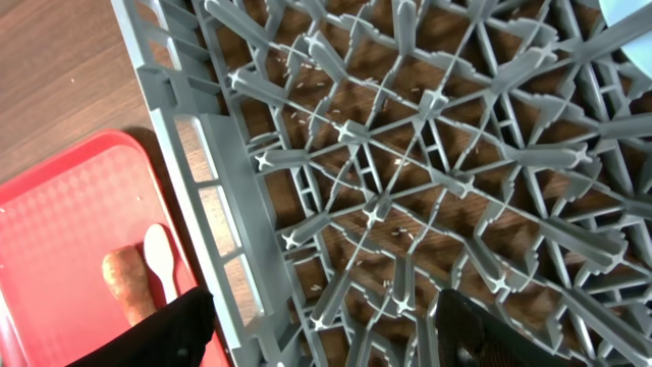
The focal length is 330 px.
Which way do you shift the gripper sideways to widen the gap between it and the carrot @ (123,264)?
right
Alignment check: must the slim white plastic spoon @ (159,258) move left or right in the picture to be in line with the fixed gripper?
right
